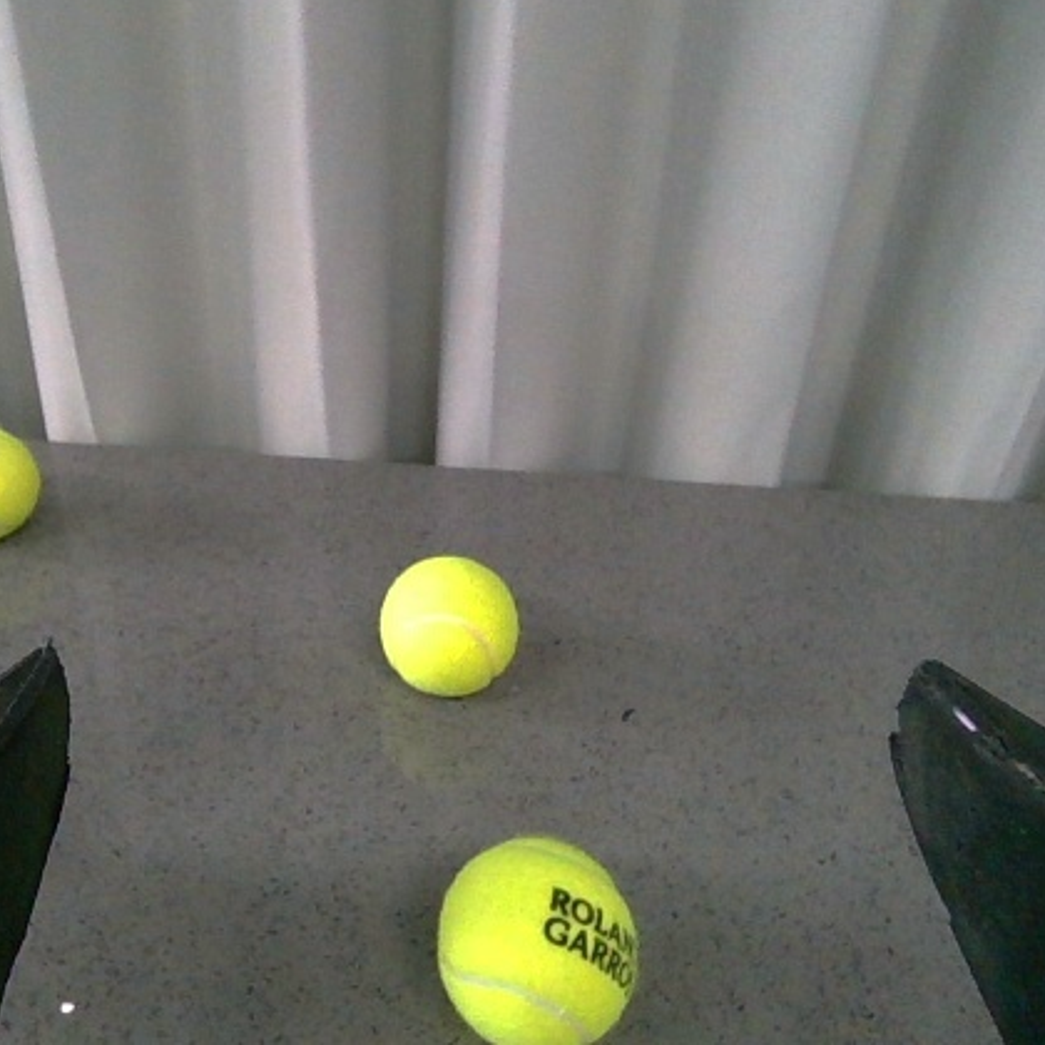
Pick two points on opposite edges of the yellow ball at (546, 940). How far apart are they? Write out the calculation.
True span ≈ 6.2 cm
Edge pixels: (439, 940), (635, 940)
Span in pixels = 635 - 439 = 196 px
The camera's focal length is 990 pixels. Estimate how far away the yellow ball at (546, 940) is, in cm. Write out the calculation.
Distance from the camera = focal length · true span / span in pixels = 990 · 6.2 / 196 = 31.3 cm
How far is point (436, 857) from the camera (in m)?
0.404
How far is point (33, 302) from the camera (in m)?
0.642
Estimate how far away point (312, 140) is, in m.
0.562
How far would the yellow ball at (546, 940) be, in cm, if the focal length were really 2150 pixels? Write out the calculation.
Distance from the camera = focal length · true span / span in pixels = 2150 · 6.2 / 196 = 68.0 cm
